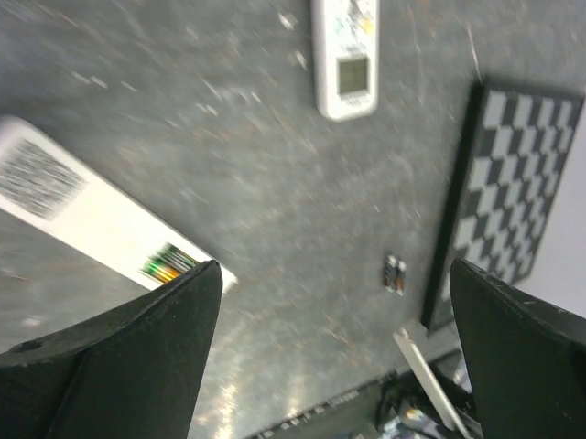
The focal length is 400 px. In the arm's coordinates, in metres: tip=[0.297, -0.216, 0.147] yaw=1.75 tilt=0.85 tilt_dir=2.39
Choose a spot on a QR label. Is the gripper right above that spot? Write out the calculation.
QR label: pixel (29, 177)
Going straight down, the gripper lands at: (184, 184)
Gap right in the image ≈ -0.075 m
Gap up in the image ≈ 0.026 m
Image right, in the arm's axes = (cos(yaw), sin(yaw)) = (cos(1.75), sin(1.75)) = (-0.178, 0.984)
Image up, in the arm's axes = (-sin(yaw), cos(yaw)) = (-0.984, -0.178)
Move = gap right × image right + gap up × image up = -0.075 × (-0.178, 0.984) + 0.026 × (-0.984, -0.178) = (-0.012, -0.078) m
Goal = tip + move = (0.297, -0.216) + (-0.012, -0.078) = (0.285, -0.294) m
Length of the move = √((-0.012)² + (-0.078)²) = 0.079 m
Lined up (within 0.02 m)? 0.079 ≥ 0.02, so no
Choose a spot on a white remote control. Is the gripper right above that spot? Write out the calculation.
White remote control: pixel (348, 52)
Going straight down, the gripper lands at: (184, 184)
Gap right in the image ≈ 0.113 m
Gap up in the image ≈ 0.073 m
Image right, in the arm's axes = (cos(yaw), sin(yaw)) = (cos(1.75), sin(1.75)) = (-0.178, 0.984)
Image up, in the arm's axes = (-sin(yaw), cos(yaw)) = (-0.984, -0.178)
Move = gap right × image right + gap up × image up = 0.113 × (-0.178, 0.984) + 0.073 × (-0.984, -0.178) = (-0.092, 0.098) m
Goal = tip + move = (0.297, -0.216) + (-0.092, 0.098) = (0.205, -0.118) m
Length of the move = √((-0.092)² + 0.098²) = 0.134 m
Lined up (within 0.02 m)? 0.134 ≥ 0.02, so no
